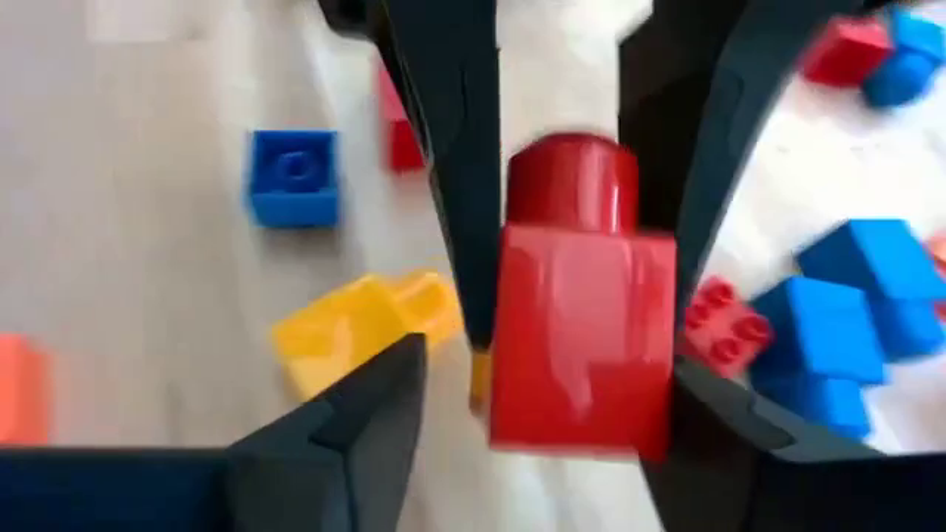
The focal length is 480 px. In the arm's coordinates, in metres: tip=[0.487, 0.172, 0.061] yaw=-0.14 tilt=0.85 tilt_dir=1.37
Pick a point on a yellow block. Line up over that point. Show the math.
Yellow block: at (346, 327)
Where the gripper would land: (521, 349)
Gap right in the image: about -0.048 m
Gap up in the image: about 0.018 m
Image right, in the arm's axes = (cos(yaw), sin(yaw)) = (cos(-0.14), sin(-0.14)) = (0.990, -0.140)
Image up, in the arm's axes = (-sin(yaw), cos(yaw)) = (0.140, 0.990)
Move = gap right * image right + gap up * image up = -0.048 * (0.990, -0.140) + 0.018 * (0.140, 0.990) = (-0.045, 0.025) m
New position = tip + move = (0.487, 0.172) + (-0.045, 0.025) = (0.442, 0.197) m
Distance to move = sqrt((-0.045)^2 + 0.025^2) = 0.051 m
Lined up already (within 0.02 m)? 0.051 >= 0.02, so no
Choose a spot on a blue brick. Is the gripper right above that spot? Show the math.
Blue brick: at (293, 172)
Where the gripper would land: (521, 349)
Gap right in the image: about -0.077 m
Gap up in the image: about 0.083 m
Image right, in the arm's axes = (cos(yaw), sin(yaw)) = (cos(-0.14), sin(-0.14)) = (0.990, -0.140)
Image up, in the arm's axes = (-sin(yaw), cos(yaw)) = (0.140, 0.990)
Move = gap right * image right + gap up * image up = -0.077 * (0.990, -0.140) + 0.083 * (0.140, 0.990) = (-0.065, 0.093) m
New position = tip + move = (0.487, 0.172) + (-0.065, 0.093) = (0.422, 0.265) m
Distance to move = sqrt((-0.065)^2 + 0.093^2) = 0.113 m
Lined up (within 0.02 m)? 0.113 >= 0.02, so no
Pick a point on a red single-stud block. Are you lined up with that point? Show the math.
Red single-stud block: at (852, 46)
Where the gripper would land: (521, 349)
Gap right in the image: about 0.213 m
Gap up in the image: about 0.211 m
Image right, in the arm's axes = (cos(yaw), sin(yaw)) = (cos(-0.14), sin(-0.14)) = (0.990, -0.140)
Image up, in the arm's axes = (-sin(yaw), cos(yaw)) = (0.140, 0.990)
Move = gap right * image right + gap up * image up = 0.213 * (0.990, -0.140) + 0.211 * (0.140, 0.990) = (0.240, 0.179) m
New position = tip + move = (0.487, 0.172) + (0.240, 0.179) = (0.727, 0.351) m
Distance to move = sqrt(0.240^2 + 0.179^2) = 0.299 m
Lined up (within 0.02 m)? 0.299 >= 0.02, so no
